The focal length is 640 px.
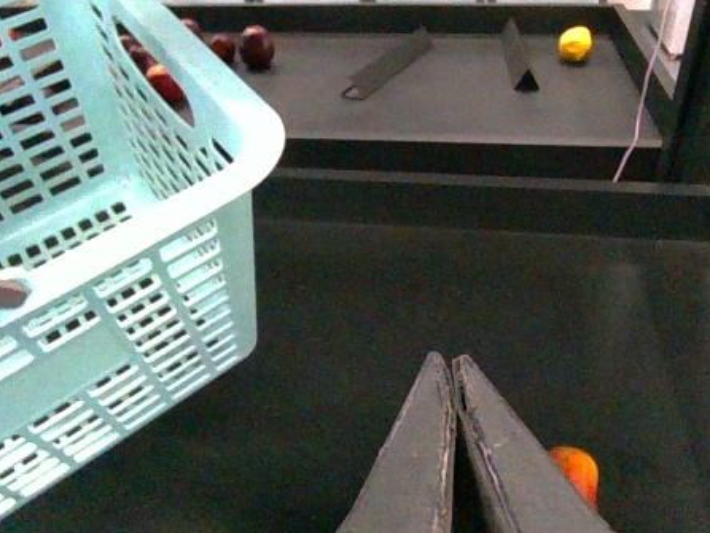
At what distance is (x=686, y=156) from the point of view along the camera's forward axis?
76.3 cm

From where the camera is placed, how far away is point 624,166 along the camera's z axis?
0.845 m

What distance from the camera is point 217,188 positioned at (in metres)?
0.256

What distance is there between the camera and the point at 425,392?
0.086 metres

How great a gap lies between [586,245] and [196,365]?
1.882 ft

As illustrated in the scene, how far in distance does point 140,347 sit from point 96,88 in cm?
21.8

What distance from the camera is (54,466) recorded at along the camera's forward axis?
355 millimetres

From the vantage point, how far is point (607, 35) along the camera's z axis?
1.379 meters

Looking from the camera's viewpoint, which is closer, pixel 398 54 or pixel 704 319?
pixel 704 319

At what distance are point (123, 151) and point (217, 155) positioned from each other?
0.197 meters

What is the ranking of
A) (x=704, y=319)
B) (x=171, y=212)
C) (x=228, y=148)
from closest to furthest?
(x=171, y=212), (x=228, y=148), (x=704, y=319)

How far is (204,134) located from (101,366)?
123mm

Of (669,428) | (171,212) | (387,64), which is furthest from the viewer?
(387,64)

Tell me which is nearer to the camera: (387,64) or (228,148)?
(228,148)

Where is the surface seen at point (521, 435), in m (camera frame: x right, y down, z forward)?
(0.021, 0.021, 0.078)

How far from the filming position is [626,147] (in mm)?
834

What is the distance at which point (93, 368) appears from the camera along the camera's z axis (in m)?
0.308

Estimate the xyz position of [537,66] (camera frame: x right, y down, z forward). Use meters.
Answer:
(0.377, -0.415, 1.270)

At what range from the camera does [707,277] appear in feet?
2.382

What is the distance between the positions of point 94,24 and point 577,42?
1.088 meters

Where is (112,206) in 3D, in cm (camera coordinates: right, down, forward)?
(-18.4, -4.7, 49.2)

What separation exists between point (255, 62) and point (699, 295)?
3.245 ft
